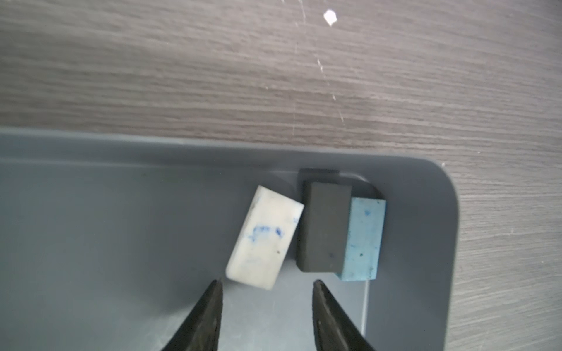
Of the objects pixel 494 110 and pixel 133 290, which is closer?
pixel 133 290

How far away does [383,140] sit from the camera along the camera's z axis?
0.123 meters

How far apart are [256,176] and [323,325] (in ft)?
0.216

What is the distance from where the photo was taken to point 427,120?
130mm

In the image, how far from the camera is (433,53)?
4.98 inches

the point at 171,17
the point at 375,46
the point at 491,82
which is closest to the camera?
the point at 171,17

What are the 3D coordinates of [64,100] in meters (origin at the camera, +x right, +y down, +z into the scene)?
(-0.090, -0.031, 0.085)

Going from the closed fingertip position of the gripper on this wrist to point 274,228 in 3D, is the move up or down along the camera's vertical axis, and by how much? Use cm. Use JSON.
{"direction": "up", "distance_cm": 2.7}

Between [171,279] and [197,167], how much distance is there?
2.11 inches

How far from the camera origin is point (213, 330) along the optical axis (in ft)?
0.271

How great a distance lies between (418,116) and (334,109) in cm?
6.1

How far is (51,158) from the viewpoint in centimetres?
8.3

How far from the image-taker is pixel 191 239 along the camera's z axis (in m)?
0.099

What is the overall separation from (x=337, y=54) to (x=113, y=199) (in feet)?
0.443

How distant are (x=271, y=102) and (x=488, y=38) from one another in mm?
162

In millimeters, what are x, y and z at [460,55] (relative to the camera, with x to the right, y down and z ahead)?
(126, -75, 132)

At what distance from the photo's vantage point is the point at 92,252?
9.0 cm

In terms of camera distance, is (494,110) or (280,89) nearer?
(280,89)

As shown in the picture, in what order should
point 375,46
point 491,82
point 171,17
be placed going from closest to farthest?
point 171,17, point 375,46, point 491,82

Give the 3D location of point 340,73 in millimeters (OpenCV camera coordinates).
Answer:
(39, -55, 113)

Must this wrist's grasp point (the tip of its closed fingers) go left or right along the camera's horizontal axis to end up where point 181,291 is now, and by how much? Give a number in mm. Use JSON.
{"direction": "left", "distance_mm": 47}

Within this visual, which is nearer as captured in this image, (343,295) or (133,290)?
(133,290)

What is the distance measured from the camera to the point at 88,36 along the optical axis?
0.085 meters

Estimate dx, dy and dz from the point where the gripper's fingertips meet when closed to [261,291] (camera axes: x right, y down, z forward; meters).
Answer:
(-0.007, 0.009, 0.015)

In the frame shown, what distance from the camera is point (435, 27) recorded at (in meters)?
0.126

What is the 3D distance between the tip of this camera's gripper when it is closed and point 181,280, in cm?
4.7

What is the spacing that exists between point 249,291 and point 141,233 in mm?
62
